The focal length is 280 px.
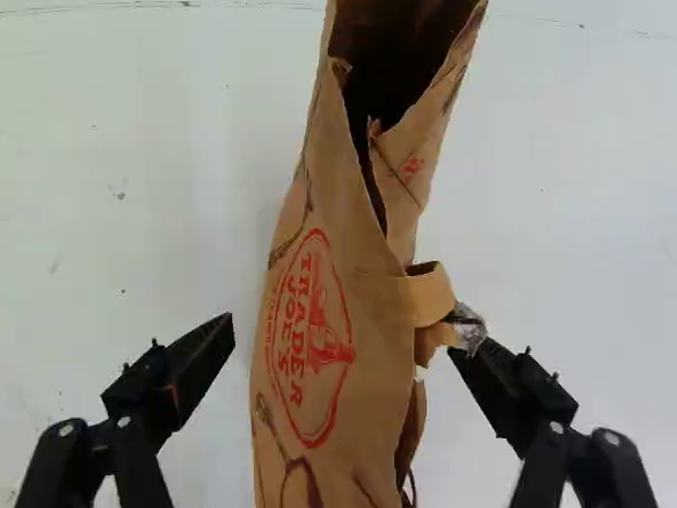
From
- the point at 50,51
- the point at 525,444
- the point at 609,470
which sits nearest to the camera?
the point at 609,470

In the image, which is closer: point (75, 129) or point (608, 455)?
point (608, 455)

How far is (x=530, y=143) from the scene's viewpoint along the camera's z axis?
44.4 centimetres

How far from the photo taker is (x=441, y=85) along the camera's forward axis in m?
0.11

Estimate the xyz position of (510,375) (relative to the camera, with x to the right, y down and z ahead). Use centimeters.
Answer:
(8.1, 5.7, 12.6)

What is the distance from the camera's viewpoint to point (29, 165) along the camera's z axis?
40.0 centimetres

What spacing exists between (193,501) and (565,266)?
2.413 feet

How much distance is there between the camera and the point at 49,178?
0.40 m

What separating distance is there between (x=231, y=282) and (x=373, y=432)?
349 millimetres

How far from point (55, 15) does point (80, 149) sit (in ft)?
0.66

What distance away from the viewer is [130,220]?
16.16 inches

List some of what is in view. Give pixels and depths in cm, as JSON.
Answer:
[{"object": "loose brown paper strap", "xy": [428, 294], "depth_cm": 10.3}]

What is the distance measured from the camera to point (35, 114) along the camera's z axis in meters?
0.40

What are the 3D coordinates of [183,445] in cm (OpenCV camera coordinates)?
(-24.9, 30.8, 43.0)

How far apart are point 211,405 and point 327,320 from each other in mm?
361

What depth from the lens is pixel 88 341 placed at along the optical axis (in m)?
0.41

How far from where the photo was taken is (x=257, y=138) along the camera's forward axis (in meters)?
0.42
